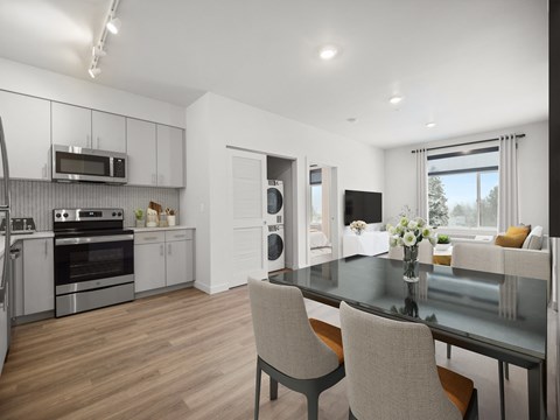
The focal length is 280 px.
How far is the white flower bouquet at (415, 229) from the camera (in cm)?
160.8
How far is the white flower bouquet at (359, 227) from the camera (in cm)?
580.5
